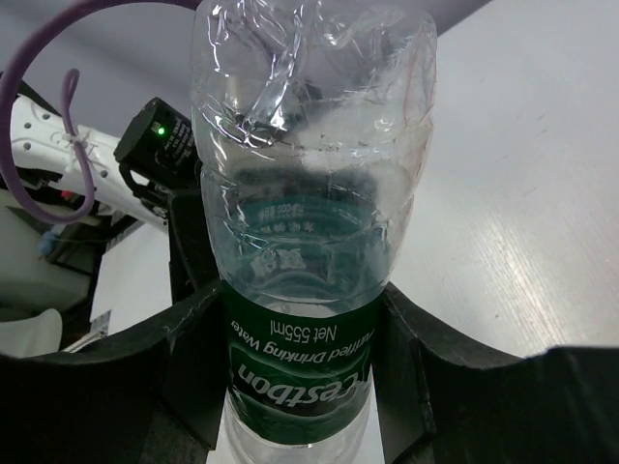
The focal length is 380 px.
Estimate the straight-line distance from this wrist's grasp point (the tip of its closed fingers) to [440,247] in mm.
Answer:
390

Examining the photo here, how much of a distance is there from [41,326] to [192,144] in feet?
8.550

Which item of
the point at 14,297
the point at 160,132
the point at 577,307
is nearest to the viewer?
the point at 160,132

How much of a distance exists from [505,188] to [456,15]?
39.4 centimetres

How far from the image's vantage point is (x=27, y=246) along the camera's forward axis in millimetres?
2439

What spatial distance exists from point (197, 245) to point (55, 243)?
2868 mm

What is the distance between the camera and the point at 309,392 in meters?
0.108

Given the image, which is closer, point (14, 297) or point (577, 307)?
point (577, 307)

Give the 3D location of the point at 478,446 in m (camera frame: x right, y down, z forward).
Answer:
(0.012, 0.016, 0.028)

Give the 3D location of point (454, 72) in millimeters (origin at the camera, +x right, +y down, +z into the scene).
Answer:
(224, -257, 620)

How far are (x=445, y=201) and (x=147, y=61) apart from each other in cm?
55.7

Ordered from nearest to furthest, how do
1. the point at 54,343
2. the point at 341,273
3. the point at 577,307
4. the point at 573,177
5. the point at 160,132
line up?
1. the point at 341,273
2. the point at 160,132
3. the point at 577,307
4. the point at 573,177
5. the point at 54,343

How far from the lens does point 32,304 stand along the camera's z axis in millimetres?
2524

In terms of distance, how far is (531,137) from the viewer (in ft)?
1.620

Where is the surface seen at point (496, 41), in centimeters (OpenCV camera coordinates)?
(28.3, -29.9, 59.6)

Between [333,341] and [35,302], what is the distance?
312.1 cm

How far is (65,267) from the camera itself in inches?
102.91

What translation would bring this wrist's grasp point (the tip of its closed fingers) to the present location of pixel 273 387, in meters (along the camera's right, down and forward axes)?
(-0.007, 0.026, -0.042)

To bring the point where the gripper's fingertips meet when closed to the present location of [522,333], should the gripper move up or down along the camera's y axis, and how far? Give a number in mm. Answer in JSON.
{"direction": "down", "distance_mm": 92}

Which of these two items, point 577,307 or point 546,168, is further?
point 546,168

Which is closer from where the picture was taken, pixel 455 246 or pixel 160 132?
pixel 160 132

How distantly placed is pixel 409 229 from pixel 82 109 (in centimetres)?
63.7

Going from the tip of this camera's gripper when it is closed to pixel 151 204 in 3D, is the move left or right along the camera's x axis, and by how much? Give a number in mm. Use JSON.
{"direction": "left", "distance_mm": 154}

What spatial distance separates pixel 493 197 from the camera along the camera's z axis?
1.603 feet

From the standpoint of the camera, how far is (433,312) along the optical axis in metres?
0.470

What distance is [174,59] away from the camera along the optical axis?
666mm

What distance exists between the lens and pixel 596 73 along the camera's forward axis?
47.9cm
